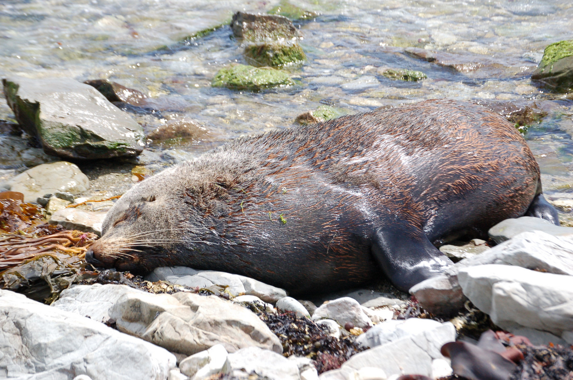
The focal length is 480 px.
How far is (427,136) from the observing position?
15.9 ft

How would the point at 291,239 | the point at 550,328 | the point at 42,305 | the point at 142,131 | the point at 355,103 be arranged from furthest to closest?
the point at 355,103 > the point at 142,131 > the point at 291,239 > the point at 42,305 > the point at 550,328

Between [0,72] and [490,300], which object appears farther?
[0,72]

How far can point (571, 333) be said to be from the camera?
7.57ft

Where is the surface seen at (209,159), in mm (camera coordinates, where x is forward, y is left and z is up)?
(4824, 772, 307)

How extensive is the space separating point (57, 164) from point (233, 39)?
8587 mm

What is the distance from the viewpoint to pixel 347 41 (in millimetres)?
13953

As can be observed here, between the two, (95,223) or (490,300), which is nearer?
(490,300)

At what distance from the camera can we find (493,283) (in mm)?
2561

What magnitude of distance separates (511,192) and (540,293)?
109 inches

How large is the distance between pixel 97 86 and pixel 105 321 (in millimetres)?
7041

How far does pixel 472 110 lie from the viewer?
5328mm

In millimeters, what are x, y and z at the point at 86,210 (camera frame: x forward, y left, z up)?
(5484, 2269, -233)

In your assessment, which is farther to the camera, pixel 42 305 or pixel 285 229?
pixel 285 229

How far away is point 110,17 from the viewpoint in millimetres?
15359

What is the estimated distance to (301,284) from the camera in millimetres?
4137

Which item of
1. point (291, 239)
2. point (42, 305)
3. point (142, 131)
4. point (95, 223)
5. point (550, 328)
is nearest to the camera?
point (550, 328)

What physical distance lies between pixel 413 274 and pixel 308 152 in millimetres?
1558

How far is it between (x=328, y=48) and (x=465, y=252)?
1004 centimetres

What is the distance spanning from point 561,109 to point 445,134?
524cm

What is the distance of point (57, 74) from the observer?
10.7 m

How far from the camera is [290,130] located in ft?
16.6

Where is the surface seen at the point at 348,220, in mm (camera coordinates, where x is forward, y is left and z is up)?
(4129, -531, -263)
